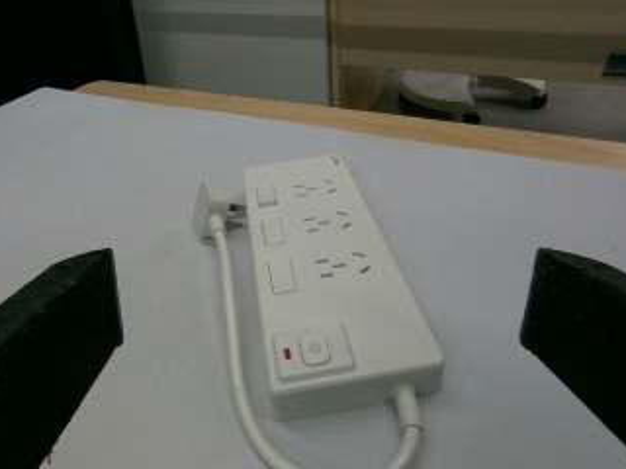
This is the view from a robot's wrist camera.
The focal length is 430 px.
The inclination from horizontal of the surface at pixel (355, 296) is 0°.
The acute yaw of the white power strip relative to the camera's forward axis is 9°.
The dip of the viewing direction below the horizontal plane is 39°.
